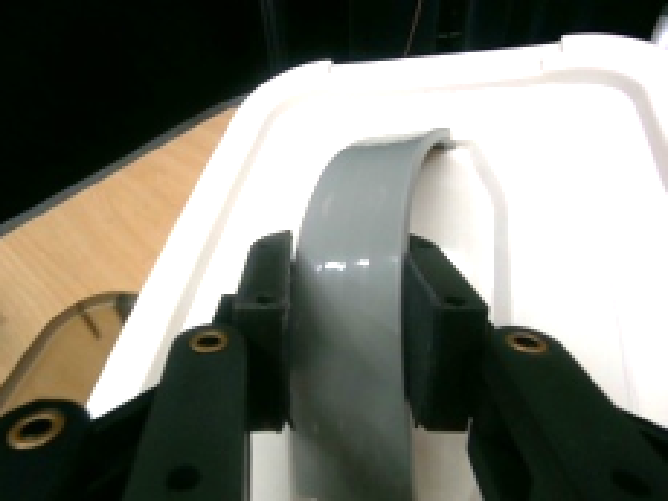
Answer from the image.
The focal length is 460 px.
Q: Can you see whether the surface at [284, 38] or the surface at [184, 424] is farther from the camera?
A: the surface at [284, 38]
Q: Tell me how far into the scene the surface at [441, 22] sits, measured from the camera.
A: 147 centimetres
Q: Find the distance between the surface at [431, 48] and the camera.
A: 145 centimetres
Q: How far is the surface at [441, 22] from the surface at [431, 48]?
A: 10 centimetres
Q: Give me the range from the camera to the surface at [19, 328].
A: 39 centimetres
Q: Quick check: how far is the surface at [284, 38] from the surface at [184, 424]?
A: 154 centimetres
